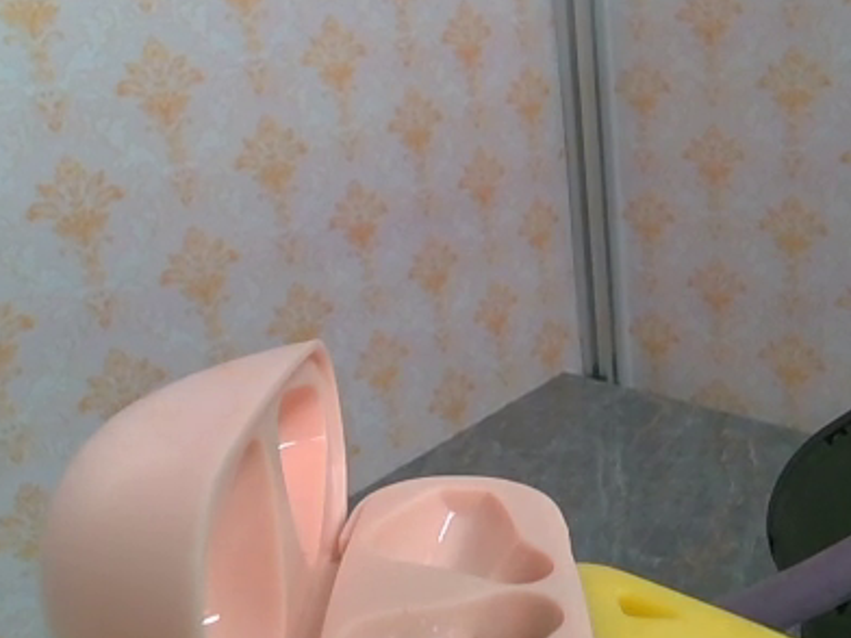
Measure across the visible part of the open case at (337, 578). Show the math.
True size ≈ 4.1 cm
Edge pixels: (44, 578), (576, 578)
Size in the image = 576 - 44 = 532 px
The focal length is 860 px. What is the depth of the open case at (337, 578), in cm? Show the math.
Depth = focal length × true size / size in the image = 860 × 4.1 / 532 = 6.6 cm
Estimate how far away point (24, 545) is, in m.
0.522
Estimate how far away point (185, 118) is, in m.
0.560
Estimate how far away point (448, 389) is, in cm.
77.4
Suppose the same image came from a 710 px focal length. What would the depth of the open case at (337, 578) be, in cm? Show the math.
Depth = focal length × true size / size in the image = 710 × 4.1 / 532 = 5.5 cm
